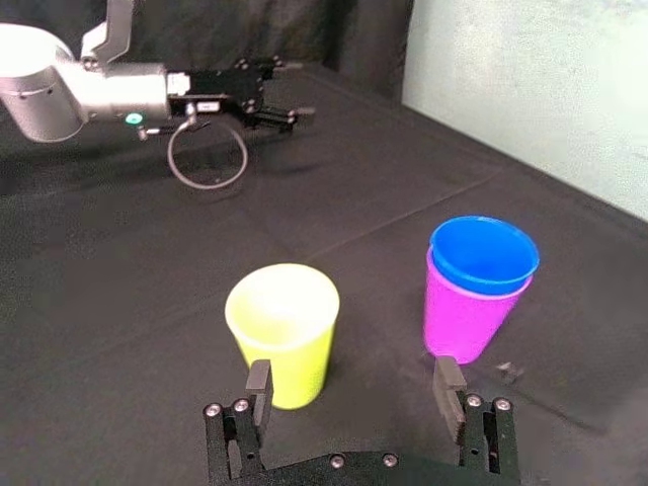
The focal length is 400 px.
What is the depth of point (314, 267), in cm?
36.8
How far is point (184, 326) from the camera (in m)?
0.317
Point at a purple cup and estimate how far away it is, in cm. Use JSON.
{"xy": [464, 319], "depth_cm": 24.8}
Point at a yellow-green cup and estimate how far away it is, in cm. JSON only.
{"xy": [281, 309], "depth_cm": 26.1}
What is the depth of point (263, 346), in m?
0.201
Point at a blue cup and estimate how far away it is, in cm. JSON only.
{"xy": [482, 253], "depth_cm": 28.1}
